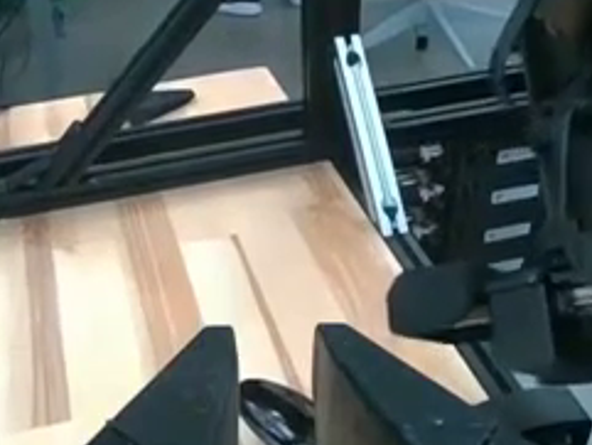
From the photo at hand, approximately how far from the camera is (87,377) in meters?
0.471

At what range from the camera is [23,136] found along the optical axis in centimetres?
70.4

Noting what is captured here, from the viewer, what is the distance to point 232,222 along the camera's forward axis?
0.599 meters

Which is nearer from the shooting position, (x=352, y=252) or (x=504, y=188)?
(x=352, y=252)

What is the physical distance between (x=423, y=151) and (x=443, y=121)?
0.099 feet

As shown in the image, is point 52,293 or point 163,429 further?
point 52,293

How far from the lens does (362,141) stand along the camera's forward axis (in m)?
0.603

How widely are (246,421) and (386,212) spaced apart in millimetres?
220

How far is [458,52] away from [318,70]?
221.7 cm

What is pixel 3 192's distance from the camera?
1.962 feet

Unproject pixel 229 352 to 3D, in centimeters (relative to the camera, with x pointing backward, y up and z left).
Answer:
(-9.4, -1.5, 0.8)

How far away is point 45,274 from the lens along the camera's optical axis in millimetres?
550

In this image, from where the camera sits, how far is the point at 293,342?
49.7 cm

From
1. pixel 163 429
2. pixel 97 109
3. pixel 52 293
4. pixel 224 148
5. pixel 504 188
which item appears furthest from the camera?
pixel 504 188

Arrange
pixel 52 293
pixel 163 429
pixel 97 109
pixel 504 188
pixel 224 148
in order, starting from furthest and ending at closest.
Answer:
pixel 504 188 > pixel 224 148 > pixel 97 109 > pixel 52 293 > pixel 163 429

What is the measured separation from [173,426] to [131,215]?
54.8 cm

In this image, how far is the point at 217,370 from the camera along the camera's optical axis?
0.089m

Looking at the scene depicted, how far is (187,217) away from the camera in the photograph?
605 mm

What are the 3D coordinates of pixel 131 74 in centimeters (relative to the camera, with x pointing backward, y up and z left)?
(-58.0, 10.9, 12.2)

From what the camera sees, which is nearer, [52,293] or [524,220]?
[52,293]

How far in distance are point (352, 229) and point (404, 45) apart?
2.343m

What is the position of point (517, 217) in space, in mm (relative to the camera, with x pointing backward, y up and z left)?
(-761, 5, -202)

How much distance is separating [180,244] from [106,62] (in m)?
2.260
